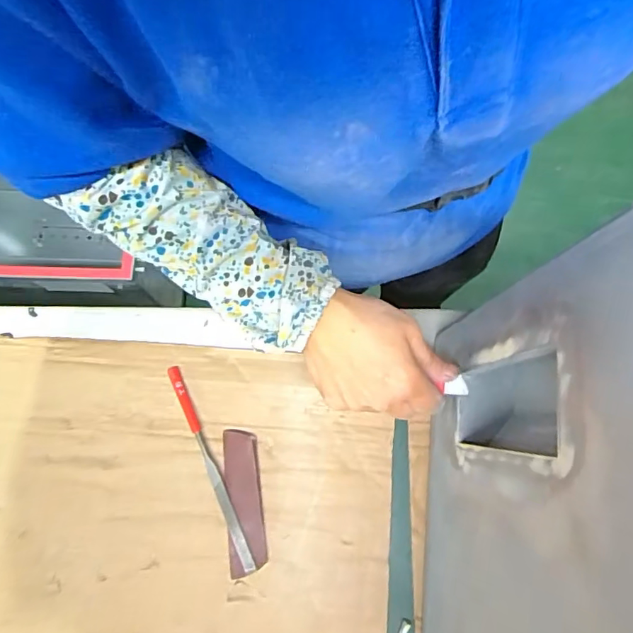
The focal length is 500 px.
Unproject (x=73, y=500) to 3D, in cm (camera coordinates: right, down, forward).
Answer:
(-20.3, 15.5, 41.8)

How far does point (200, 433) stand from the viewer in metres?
0.426

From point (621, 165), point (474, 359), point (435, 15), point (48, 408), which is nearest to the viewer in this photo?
point (435, 15)

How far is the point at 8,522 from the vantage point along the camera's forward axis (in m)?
0.415

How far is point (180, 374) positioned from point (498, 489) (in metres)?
0.277

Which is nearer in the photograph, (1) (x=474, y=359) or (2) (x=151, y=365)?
(1) (x=474, y=359)

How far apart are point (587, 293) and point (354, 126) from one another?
119 mm

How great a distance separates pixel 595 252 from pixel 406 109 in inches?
3.81

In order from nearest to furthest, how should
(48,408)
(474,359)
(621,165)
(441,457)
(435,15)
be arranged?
(435,15) < (474,359) < (441,457) < (48,408) < (621,165)

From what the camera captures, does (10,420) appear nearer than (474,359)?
No

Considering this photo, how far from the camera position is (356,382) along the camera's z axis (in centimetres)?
33.1

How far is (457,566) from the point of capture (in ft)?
1.057

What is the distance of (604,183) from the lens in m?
1.288

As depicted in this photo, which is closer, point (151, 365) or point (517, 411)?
point (517, 411)

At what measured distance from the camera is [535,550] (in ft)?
0.743

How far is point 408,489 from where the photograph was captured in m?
0.433

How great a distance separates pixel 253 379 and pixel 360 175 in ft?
0.831

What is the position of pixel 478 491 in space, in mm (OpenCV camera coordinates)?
(99, 106, 303)

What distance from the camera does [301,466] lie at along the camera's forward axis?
430 millimetres

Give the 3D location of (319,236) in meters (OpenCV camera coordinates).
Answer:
(0.002, -0.062, 0.385)

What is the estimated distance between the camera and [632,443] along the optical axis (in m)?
0.164

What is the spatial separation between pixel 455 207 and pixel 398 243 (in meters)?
0.056

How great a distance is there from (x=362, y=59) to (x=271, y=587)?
0.395 m
